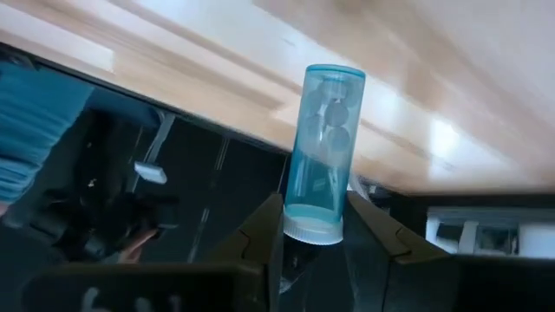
How long does the pale-blue bottle measure from end to end? In cm, please. Leave out the unit. Answer: 6.5
Tell me if the pale-blue bottle is wider than 0.98 centimetres. Answer yes or no. Answer: Yes.
Compute the depth of the pale-blue bottle in camera coordinates. In cm, please. Leave out the unit. Answer: 10.2
